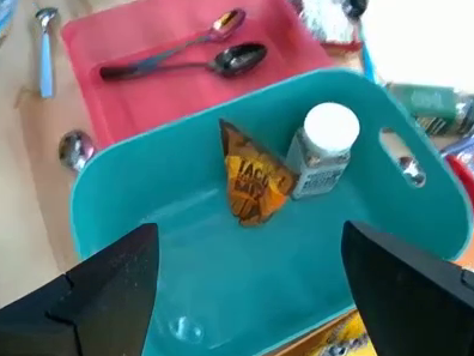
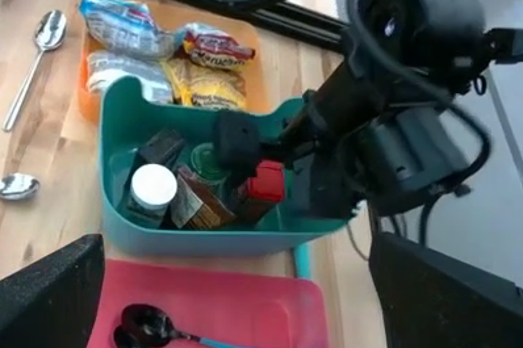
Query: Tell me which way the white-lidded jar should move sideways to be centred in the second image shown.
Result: right
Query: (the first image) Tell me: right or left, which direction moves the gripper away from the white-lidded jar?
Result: left
